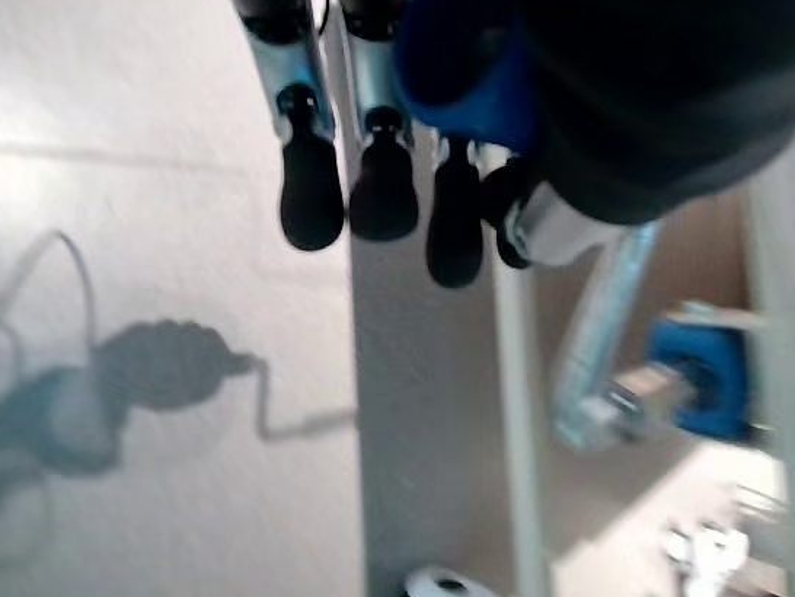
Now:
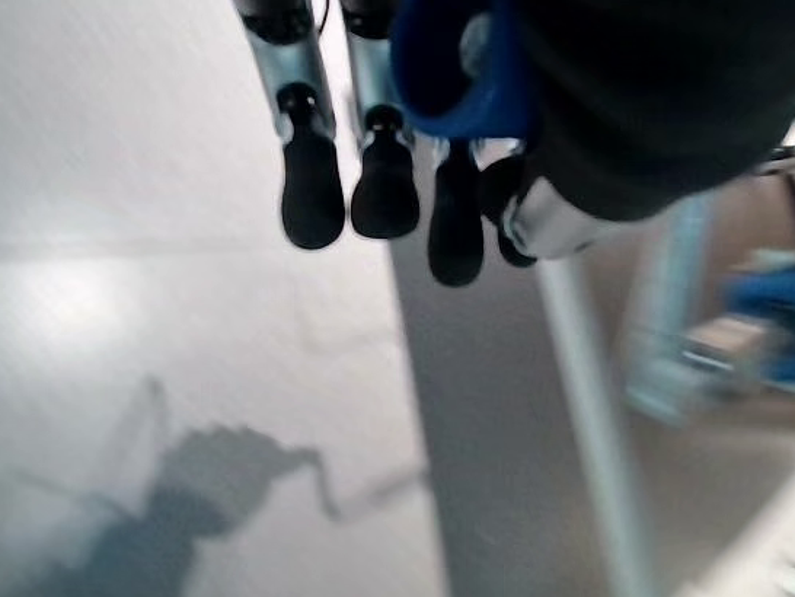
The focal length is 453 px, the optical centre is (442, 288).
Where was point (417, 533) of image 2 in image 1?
[340, 472]
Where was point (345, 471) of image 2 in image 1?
[279, 408]
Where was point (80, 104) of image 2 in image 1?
out of view
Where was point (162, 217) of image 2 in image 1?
[110, 118]
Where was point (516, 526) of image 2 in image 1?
[435, 474]
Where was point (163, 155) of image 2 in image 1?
[118, 43]
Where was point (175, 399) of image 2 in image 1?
[108, 319]
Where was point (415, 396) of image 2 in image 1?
[360, 346]
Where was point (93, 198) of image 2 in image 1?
[32, 84]
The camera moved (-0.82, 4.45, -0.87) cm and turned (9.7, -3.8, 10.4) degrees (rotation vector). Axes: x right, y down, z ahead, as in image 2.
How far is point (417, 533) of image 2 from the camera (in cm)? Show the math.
Same point in image 1: (340, 472)
Lens distortion: small
Without the rotation = (340, 472) rotated by (-9.7, 3.8, -10.4) degrees = (408, 580)
Disparity in y = 580 - 533 = 47 px
Pixels from centre = 580 - 288 = 292 px
Depth = (focal length * move down - pixels from centre * move ahead) / disparity = (453 * 4.45 - 292 * (-0.87)) / 47 = (2015.85 - (-254.04)) / 47 = 2269.89 / 47 = 48.3 cm
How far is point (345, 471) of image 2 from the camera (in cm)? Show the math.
Same point in image 1: (279, 408)
Lens distortion: small
Without the rotation = (279, 408) rotated by (-9.7, 3.8, -10.4) degrees = (335, 518)
Disparity in y = 518 - 471 = 47 px
Pixels from centre = 518 - 288 = 230 px
Depth = (focal length * move down - pixels from centre * move ahead) / disparity = (453 * 4.45 - 230 * (-0.87)) / 47 = (2015.85 - (-200.1)) / 47 = 2215.95 / 47 = 47.1 cm
